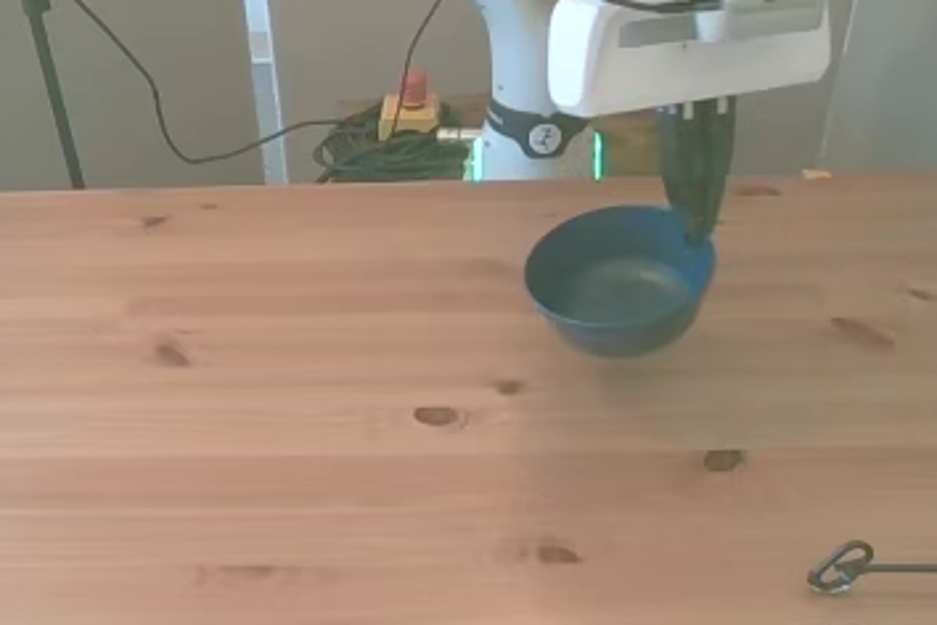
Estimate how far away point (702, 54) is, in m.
0.652
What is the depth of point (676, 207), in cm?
70.0
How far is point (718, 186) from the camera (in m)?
0.690
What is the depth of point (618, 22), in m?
0.623
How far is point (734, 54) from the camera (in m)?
0.662
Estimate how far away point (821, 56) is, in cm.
69.0
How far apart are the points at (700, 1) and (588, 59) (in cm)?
8.2
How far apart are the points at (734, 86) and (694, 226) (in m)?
0.094
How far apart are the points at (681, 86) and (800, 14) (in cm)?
10.3
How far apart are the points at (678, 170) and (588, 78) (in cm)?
10.6
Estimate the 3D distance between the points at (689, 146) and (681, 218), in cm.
5.2
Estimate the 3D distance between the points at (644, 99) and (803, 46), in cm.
12.7
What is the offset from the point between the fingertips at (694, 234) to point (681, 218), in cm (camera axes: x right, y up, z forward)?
-1.1, 1.0, -0.7
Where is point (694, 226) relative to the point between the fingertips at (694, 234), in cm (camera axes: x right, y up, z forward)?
-0.5, 0.5, -1.6
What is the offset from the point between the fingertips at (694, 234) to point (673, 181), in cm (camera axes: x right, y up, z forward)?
-1.8, 3.5, -1.4
